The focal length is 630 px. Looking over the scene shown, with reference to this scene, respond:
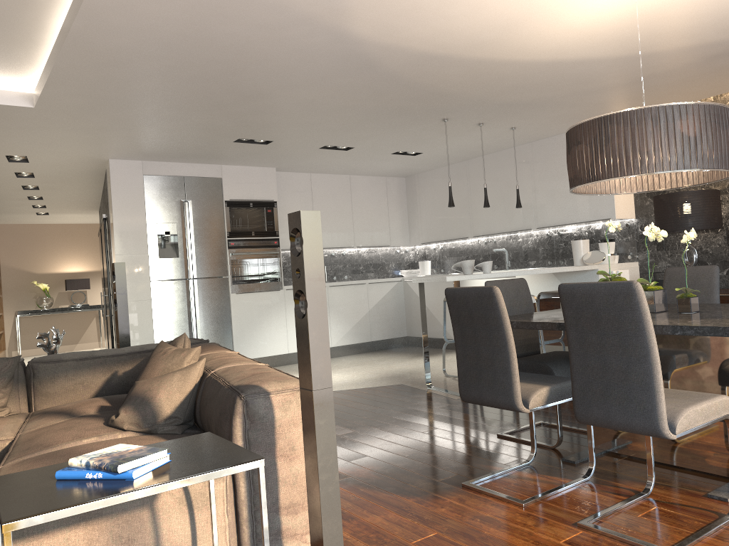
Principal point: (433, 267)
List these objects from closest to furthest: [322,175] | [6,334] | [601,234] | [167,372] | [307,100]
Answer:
[167,372] < [307,100] < [601,234] < [322,175] < [6,334]

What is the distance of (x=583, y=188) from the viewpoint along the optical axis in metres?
3.21

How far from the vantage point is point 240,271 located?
755 centimetres

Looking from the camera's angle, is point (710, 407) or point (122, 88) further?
point (122, 88)

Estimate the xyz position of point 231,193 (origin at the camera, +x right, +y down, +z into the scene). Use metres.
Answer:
(-2.42, -0.89, 7.53)

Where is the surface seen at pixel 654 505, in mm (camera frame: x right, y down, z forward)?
(925, 1002, 2622)

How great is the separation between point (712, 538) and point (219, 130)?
5167 millimetres

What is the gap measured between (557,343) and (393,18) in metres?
4.24

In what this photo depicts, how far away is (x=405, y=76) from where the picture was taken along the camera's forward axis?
462cm

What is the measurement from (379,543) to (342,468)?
105 cm

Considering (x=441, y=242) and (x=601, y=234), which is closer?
(x=601, y=234)

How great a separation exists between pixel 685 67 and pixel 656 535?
3.78 meters

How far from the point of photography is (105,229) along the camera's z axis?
26.1ft

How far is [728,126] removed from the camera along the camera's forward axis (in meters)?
2.89

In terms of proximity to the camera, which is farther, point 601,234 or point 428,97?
point 601,234

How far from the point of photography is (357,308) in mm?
8521

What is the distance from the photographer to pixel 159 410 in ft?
9.15

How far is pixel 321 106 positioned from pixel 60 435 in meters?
3.35

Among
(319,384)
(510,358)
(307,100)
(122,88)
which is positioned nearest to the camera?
(319,384)

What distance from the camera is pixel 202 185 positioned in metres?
7.31

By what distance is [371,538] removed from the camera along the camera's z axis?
2493 mm

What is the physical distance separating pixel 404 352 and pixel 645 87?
182 inches

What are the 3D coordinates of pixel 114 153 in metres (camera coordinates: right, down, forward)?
(-3.29, -1.17, 6.46)
